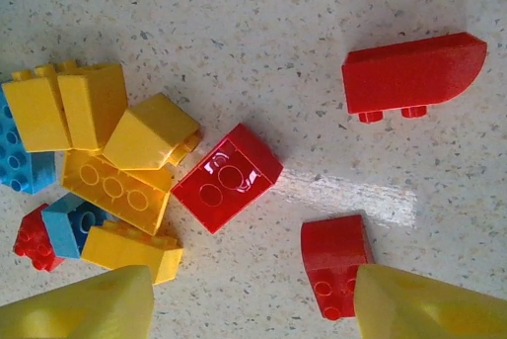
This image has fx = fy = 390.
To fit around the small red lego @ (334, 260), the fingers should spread 3.0 centimeters.
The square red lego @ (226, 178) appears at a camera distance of 18.7 centimeters.
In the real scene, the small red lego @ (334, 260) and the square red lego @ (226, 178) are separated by 6.6 centimeters, point to point.
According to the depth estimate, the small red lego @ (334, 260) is 18.8 centimeters from the camera.
